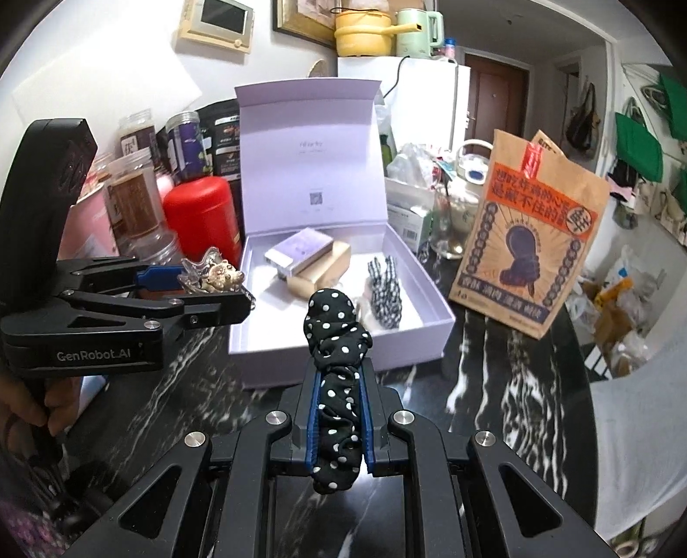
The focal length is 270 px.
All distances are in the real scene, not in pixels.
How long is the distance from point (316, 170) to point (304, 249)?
0.441 ft

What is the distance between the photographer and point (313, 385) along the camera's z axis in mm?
93

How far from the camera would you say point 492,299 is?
317 millimetres

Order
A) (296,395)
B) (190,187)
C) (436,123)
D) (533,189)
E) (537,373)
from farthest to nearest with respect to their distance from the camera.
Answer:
(436,123), (190,187), (537,373), (533,189), (296,395)

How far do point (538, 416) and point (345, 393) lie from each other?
0.264 m

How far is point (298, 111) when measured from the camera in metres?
0.369

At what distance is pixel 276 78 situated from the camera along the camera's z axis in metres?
0.652

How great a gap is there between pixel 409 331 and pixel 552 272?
0.199 m

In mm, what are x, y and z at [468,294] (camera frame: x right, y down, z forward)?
(170, 20, 335)

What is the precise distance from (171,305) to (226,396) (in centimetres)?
17.9

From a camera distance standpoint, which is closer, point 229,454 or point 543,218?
point 229,454

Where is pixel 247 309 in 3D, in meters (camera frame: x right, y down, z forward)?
(-0.056, 0.018, 0.149)

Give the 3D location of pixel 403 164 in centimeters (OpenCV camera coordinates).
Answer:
(11.5, -22.2, 47.7)

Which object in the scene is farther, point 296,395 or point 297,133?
point 297,133

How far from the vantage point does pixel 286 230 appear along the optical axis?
15.60 inches

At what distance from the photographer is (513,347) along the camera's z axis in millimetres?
288

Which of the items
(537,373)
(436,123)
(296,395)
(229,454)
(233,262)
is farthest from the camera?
(436,123)

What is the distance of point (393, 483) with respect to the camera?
0.175m

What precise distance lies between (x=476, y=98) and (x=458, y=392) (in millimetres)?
3882

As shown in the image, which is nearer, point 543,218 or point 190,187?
point 543,218

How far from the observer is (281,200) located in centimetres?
38.7

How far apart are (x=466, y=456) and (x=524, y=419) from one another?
238 mm

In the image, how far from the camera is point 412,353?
26.5cm
